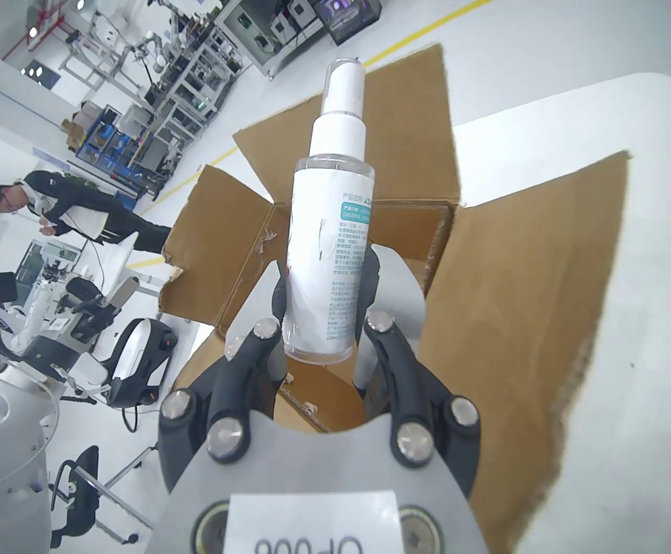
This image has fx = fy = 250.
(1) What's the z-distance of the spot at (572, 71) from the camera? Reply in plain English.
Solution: That's 37.1 inches.
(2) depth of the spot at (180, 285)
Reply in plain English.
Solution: 13.8 inches from the camera.
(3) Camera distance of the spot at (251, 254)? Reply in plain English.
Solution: Looks like 16.4 inches.
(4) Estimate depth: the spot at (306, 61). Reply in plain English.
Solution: It's about 106.8 inches away.
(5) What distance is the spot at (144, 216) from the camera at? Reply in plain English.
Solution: Close to 184.5 inches.
